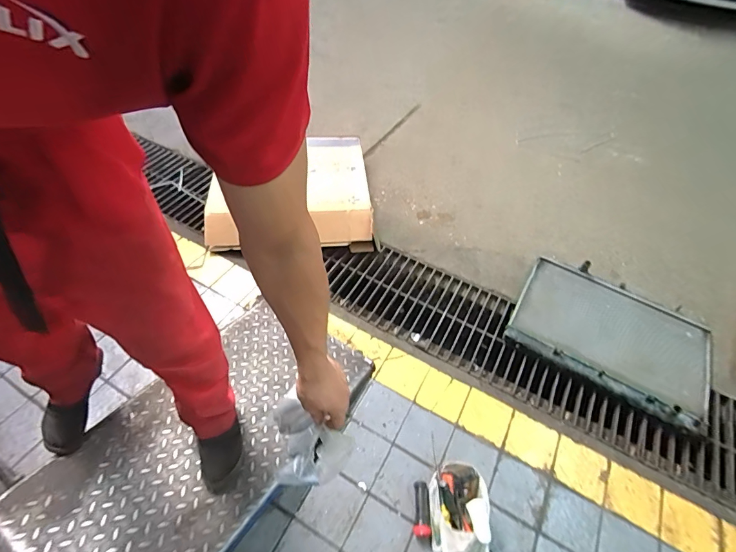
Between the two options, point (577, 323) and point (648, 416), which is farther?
point (577, 323)

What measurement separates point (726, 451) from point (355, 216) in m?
1.458

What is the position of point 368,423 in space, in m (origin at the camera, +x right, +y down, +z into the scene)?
(0.000, 0.463, 1.198)

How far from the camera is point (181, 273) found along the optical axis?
0.704 m

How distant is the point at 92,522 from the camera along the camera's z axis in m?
0.879

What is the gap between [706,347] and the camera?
1.260 metres

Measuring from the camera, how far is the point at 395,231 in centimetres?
185.6

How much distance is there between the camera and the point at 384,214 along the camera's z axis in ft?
6.302

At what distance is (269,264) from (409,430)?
0.944 m

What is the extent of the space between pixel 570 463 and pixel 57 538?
1.285 metres

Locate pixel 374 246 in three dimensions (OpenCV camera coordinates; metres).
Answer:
(0.029, -0.135, 1.739)

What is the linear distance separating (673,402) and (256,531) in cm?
124.0

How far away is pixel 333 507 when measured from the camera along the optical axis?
3.399ft

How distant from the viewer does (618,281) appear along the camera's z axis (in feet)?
5.347

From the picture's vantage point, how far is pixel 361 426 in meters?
1.192

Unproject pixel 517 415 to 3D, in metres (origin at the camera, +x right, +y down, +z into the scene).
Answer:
(0.473, 0.441, 1.208)

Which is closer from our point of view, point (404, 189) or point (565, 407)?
point (565, 407)

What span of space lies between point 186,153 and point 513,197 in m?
1.758

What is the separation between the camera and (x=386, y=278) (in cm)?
170.0

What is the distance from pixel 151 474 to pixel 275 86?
108.2 cm

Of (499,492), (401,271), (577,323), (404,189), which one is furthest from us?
(404,189)

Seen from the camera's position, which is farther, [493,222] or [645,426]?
[493,222]

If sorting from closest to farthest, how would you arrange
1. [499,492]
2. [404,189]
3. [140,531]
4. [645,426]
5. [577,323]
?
[140,531] → [499,492] → [645,426] → [577,323] → [404,189]
